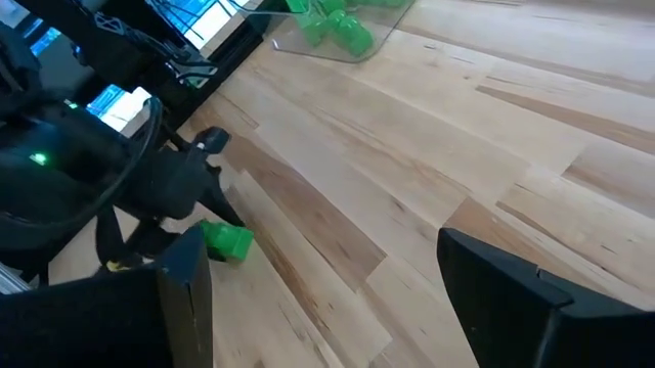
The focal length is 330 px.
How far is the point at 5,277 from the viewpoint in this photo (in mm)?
487

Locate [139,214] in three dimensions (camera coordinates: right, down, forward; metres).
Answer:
(-0.174, 0.026, 0.296)

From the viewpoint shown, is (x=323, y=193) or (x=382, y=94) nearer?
(x=323, y=193)

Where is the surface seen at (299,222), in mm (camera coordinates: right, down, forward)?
(-37, 40, 351)

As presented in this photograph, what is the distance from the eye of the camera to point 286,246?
343 millimetres

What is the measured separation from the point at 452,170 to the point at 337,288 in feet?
0.484

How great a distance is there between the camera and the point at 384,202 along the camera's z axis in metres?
0.314

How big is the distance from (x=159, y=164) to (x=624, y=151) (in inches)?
14.26

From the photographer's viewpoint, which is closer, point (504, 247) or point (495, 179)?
point (504, 247)

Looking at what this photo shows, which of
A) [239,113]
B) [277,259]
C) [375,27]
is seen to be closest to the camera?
[277,259]

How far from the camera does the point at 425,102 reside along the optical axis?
13.80 inches

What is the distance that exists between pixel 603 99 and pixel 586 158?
57 mm

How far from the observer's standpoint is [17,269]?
21.04 inches

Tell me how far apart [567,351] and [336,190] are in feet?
0.968

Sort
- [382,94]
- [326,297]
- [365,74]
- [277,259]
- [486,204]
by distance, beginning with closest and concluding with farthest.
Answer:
[486,204] < [326,297] < [277,259] < [382,94] < [365,74]

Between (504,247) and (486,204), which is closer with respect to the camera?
(504,247)

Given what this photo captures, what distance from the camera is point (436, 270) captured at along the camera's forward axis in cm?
26.2

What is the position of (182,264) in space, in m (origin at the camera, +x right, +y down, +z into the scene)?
(-0.035, 0.018, 0.076)

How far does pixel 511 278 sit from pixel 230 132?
0.477 m

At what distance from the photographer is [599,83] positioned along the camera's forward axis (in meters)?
0.273

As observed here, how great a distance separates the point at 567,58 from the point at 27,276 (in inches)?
31.77

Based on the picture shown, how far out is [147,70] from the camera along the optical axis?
1.698 feet

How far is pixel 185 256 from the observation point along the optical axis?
8.1cm
